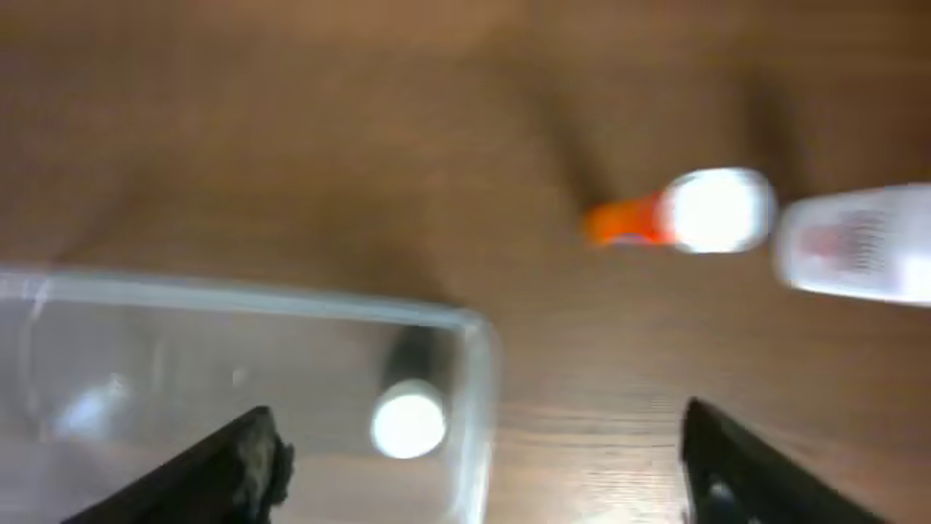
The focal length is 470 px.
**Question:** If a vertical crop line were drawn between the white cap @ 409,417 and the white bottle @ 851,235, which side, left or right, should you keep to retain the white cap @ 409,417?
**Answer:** Left

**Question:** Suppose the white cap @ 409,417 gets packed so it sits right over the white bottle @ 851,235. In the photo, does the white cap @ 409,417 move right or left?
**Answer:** Right

